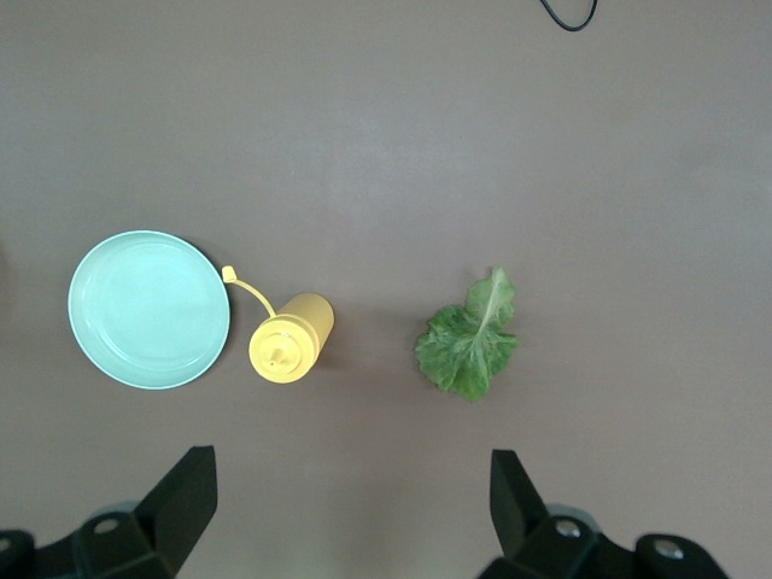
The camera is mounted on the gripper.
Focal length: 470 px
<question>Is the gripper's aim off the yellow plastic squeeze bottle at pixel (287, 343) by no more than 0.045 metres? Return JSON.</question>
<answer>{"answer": false}</answer>
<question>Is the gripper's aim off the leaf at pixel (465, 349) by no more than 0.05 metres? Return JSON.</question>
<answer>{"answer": false}</answer>
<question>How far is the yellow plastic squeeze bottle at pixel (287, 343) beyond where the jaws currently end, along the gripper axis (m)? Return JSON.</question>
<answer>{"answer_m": 0.263}</answer>
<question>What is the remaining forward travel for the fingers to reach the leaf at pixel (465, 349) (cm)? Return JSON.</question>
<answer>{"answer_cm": 41.6}</answer>
